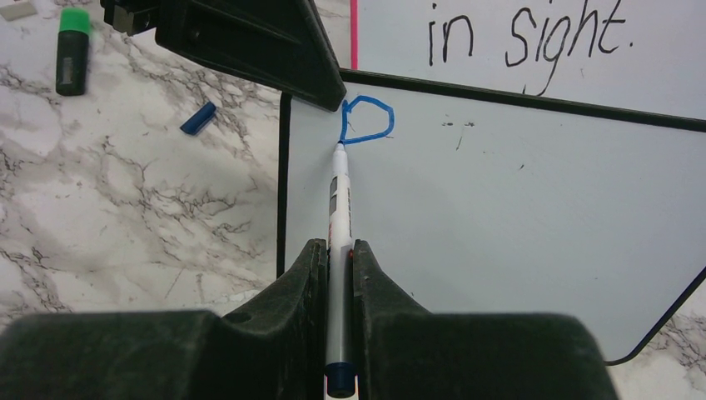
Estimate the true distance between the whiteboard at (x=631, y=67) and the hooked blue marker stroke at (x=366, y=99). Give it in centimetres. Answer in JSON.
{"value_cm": 33.8}
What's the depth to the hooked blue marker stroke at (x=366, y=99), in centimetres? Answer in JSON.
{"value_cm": 18.9}
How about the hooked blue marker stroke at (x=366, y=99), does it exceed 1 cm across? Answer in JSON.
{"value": true}
